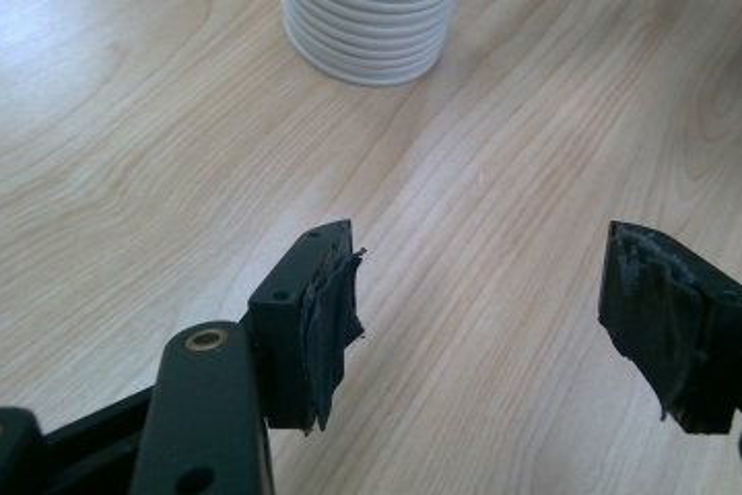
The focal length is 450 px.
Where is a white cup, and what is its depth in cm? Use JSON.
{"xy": [369, 40], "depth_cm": 17.1}
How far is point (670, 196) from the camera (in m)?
0.205
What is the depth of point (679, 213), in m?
0.201
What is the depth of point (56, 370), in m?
0.127
